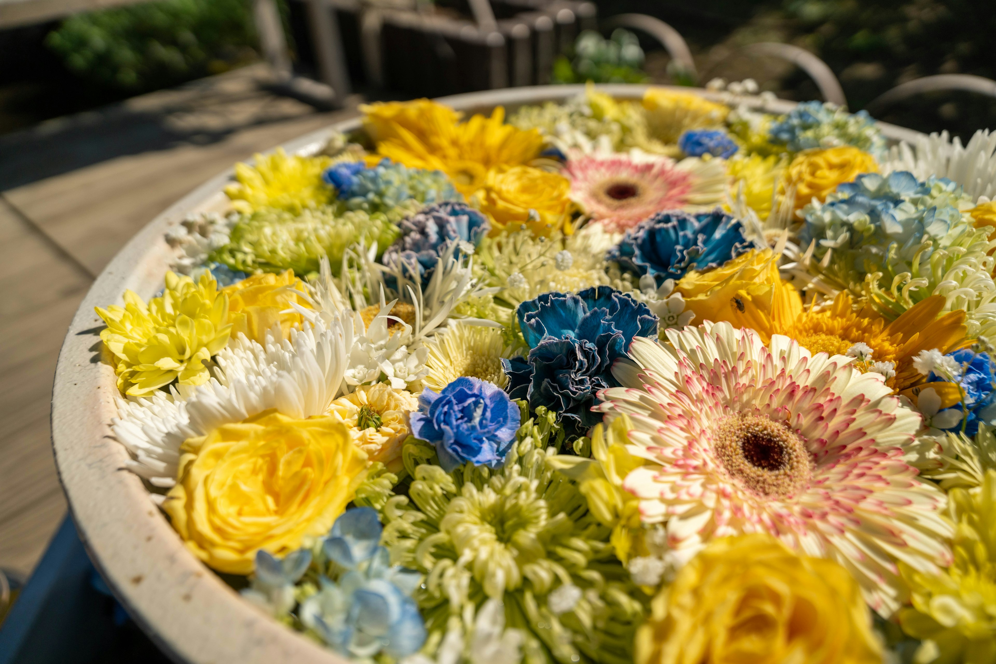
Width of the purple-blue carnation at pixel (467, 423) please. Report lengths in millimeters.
34 millimeters, roughly.
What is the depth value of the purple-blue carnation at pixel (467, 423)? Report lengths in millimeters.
227 millimeters from the camera.
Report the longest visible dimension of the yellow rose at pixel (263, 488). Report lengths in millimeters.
About 58 millimeters, I think.
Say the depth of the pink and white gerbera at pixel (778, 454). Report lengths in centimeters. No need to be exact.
Its depth is about 23 centimeters.
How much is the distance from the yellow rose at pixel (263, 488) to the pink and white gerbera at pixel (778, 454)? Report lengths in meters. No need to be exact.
Somewhere around 0.16 meters.
